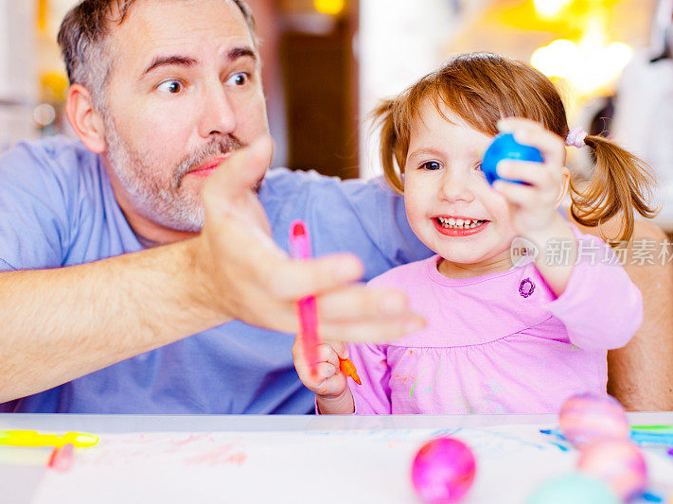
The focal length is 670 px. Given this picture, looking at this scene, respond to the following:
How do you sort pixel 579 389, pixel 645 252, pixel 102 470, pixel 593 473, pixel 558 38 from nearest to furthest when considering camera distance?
1. pixel 593 473
2. pixel 102 470
3. pixel 579 389
4. pixel 645 252
5. pixel 558 38

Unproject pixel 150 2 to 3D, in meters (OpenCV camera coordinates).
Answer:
(-0.33, -0.44, 1.19)

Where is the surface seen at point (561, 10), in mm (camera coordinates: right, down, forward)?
(944, -1011, 2782)

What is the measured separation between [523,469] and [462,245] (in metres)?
0.41

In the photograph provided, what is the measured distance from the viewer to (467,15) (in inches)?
137

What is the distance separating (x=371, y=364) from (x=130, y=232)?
1.72ft

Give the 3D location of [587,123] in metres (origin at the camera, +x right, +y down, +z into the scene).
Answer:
(1.09, -0.56, 2.89)

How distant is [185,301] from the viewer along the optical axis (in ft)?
2.16

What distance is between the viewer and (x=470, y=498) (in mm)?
508

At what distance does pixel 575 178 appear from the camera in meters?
1.36

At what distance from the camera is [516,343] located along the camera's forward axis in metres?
0.92

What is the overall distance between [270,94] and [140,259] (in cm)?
576

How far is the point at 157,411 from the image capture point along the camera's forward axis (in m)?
1.14

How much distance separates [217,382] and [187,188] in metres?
0.35

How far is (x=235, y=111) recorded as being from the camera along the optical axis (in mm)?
1208

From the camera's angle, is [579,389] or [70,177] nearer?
[579,389]

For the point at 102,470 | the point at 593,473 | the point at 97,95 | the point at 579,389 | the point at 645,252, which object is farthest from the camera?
the point at 97,95

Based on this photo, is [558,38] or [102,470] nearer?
[102,470]

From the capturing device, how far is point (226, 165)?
577 millimetres

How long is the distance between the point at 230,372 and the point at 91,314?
0.47 m

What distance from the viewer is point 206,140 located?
1.16 m

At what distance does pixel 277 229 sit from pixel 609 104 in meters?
1.82

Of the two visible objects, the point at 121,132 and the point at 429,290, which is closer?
the point at 429,290
